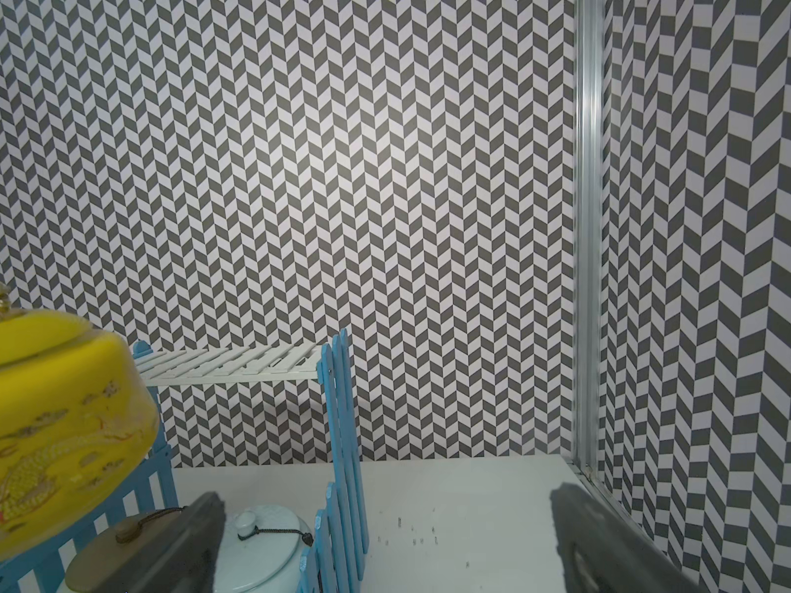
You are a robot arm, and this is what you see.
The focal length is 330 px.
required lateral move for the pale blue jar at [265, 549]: left
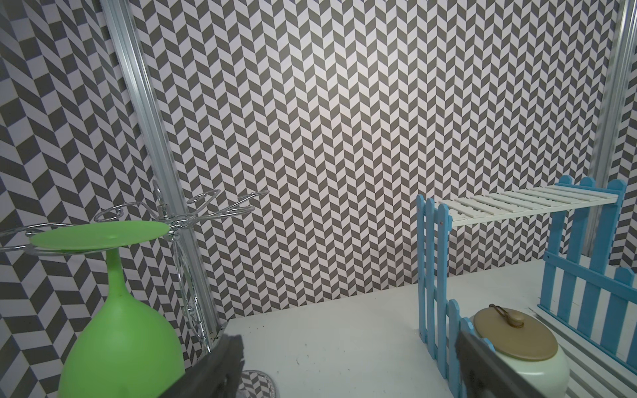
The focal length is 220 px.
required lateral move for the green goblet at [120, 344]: left
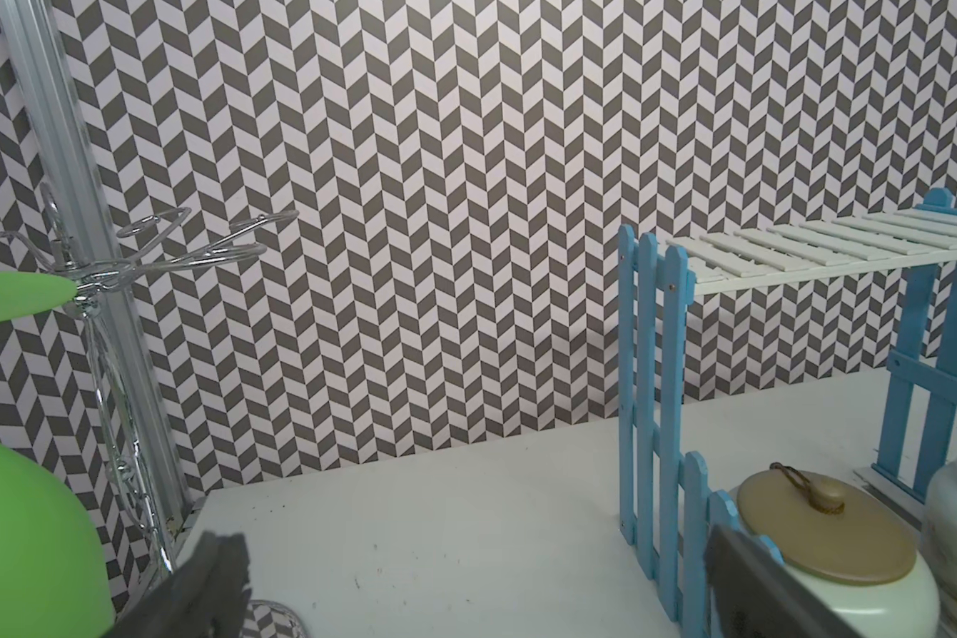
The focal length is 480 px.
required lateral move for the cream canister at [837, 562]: right
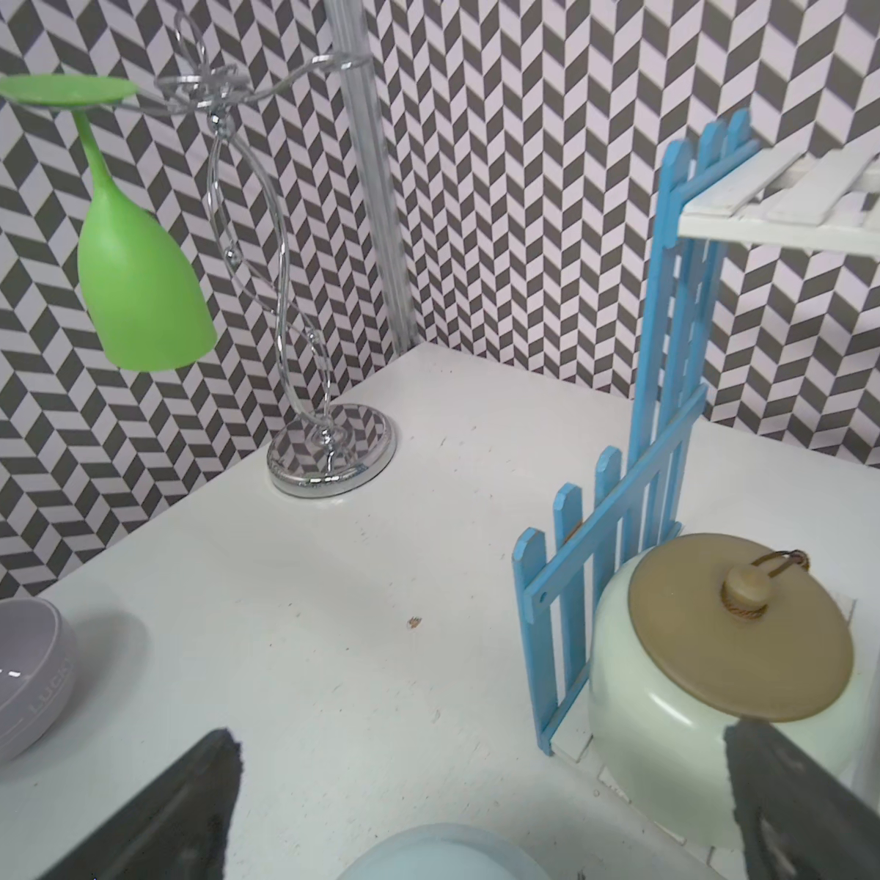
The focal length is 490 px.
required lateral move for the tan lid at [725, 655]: right
